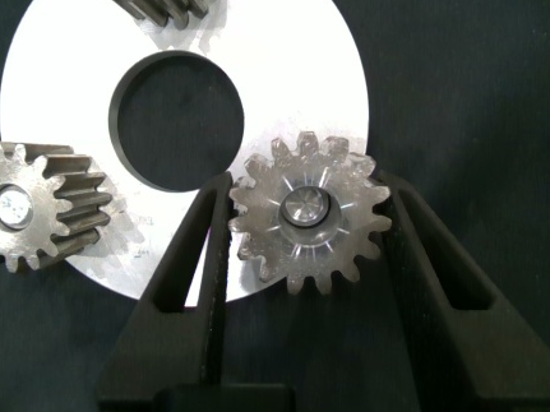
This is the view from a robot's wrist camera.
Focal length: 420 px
the disc at (272, 51) observed depth (cm) = 13.9
distance from camera to the pin at (303, 209) (cm) = 10.9
point (1, 380) minus point (451, 55) depth (cm) = 3.2
point (5, 52) observed depth (cm) = 15.7
point (370, 235) distance from viewpoint (cm) = 11.0
point (204, 225) depth from viewpoint (cm) = 10.4
camera range to point (530, 364) (cm) = 6.8
point (435, 408) depth value (cm) = 8.0
